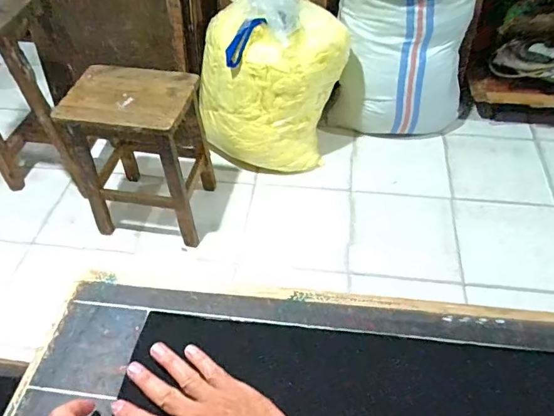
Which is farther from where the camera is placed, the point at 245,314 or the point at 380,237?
the point at 380,237

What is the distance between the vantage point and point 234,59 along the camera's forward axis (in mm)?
1650

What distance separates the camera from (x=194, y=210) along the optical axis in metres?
1.897

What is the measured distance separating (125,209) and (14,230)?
0.458 m

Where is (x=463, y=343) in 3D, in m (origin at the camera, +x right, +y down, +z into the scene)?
(0.196, 0.143, 0.481)

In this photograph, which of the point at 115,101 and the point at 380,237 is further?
the point at 380,237

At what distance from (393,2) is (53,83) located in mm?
1453

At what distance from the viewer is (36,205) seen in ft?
6.240

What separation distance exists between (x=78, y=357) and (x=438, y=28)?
1.688m

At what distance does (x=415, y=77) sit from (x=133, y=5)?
1151 mm

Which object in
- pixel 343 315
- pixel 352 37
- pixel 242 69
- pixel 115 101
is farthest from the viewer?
pixel 352 37

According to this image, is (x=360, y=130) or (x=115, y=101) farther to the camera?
(x=360, y=130)

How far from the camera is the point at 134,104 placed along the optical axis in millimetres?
1417

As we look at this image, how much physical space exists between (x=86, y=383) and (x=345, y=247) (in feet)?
4.169

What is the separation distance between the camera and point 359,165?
76.70 inches

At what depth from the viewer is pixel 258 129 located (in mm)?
1791

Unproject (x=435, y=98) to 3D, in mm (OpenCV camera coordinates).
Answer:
(679, -472, 1962)

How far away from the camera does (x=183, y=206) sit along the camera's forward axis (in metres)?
1.588

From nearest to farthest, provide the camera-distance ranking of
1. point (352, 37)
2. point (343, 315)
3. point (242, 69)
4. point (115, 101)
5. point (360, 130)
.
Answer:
1. point (343, 315)
2. point (115, 101)
3. point (242, 69)
4. point (352, 37)
5. point (360, 130)

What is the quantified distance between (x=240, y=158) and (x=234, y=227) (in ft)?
1.147

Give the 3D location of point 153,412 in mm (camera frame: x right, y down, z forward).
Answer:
(-120, 198, 442)

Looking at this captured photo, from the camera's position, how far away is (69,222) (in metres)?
1.857

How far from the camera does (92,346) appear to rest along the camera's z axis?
49.7 cm
